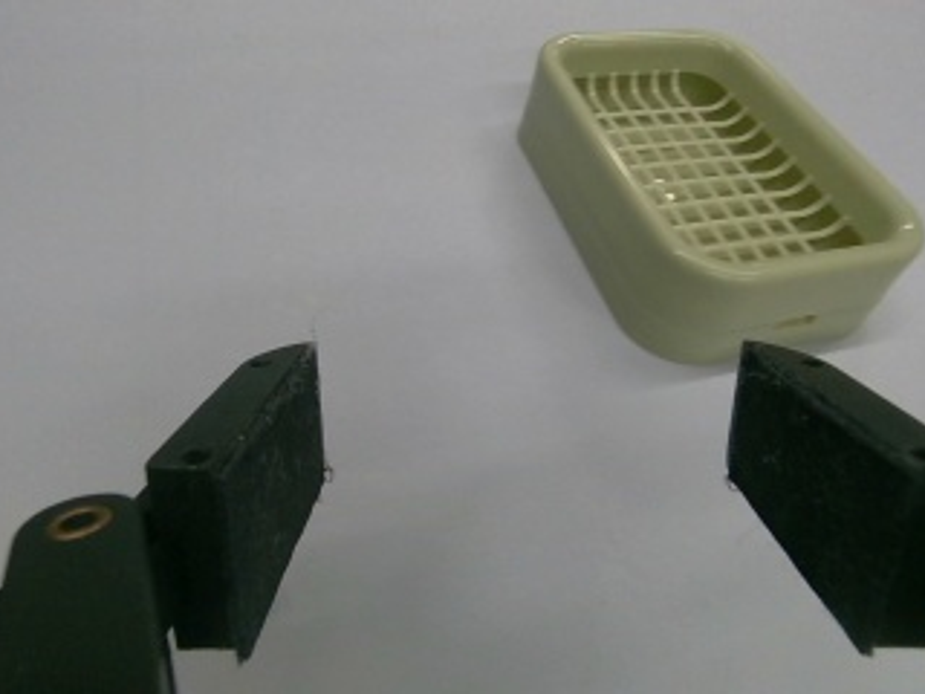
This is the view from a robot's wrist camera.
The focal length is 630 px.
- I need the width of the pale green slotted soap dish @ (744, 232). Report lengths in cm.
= 13
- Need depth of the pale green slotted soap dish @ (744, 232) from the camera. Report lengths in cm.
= 19
